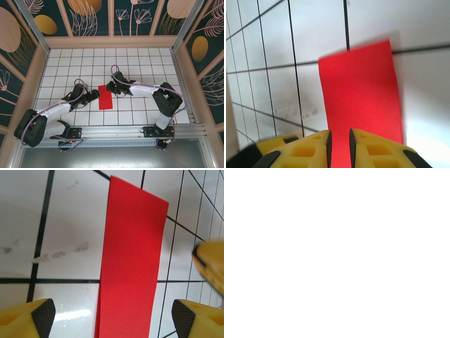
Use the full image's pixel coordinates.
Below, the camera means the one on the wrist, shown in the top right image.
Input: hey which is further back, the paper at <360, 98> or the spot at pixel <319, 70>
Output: The spot at pixel <319, 70>
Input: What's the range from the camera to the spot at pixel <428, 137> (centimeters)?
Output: 11.3cm
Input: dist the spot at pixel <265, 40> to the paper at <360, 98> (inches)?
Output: 8.8in
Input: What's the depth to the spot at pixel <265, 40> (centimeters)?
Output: 26.2cm
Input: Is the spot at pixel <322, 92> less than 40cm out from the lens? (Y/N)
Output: Y
